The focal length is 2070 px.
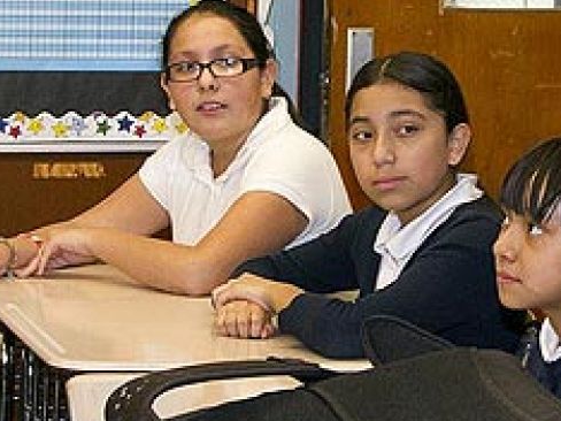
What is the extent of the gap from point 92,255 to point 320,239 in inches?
16.3

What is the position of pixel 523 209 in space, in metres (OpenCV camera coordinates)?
(0.32, 0.00, 2.69)

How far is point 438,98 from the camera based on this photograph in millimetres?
3238

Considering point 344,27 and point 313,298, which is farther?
point 344,27

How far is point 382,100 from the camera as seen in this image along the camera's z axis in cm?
326

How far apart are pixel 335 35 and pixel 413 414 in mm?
2440

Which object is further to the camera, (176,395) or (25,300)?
(25,300)

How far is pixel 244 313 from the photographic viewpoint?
3.12m

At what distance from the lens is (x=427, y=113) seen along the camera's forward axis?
322 centimetres

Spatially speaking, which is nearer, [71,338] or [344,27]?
[71,338]

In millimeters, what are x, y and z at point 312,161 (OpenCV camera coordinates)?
(55, -85, 3593)

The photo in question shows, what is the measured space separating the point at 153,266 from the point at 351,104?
461 millimetres

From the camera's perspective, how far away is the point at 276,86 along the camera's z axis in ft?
12.5

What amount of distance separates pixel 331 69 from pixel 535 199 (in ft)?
5.88

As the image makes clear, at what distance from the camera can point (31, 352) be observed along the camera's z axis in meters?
3.03

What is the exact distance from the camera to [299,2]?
4460mm

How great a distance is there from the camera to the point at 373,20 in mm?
4452

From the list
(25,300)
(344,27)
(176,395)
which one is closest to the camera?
(176,395)

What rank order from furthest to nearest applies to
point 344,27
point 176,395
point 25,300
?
point 344,27, point 25,300, point 176,395

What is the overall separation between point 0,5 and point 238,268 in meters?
1.00

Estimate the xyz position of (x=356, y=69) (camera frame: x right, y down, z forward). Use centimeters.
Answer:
(16, -30, 445)

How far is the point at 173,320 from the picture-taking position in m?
3.24

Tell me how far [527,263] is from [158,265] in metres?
1.00
